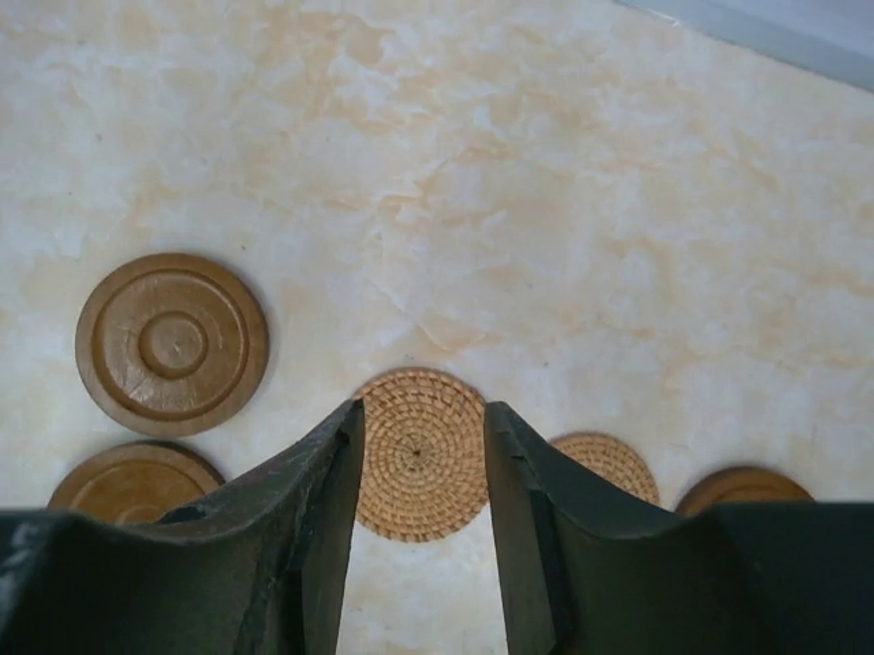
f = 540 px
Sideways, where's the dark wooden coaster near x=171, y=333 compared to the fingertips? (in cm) Left by 15.4 centimeters.
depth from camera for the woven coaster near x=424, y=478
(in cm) 33.2 centimeters.
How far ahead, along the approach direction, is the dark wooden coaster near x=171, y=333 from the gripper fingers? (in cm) 12.3 centimeters.
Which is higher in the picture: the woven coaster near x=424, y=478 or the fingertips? The fingertips.
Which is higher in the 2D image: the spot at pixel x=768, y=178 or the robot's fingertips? The spot at pixel x=768, y=178.
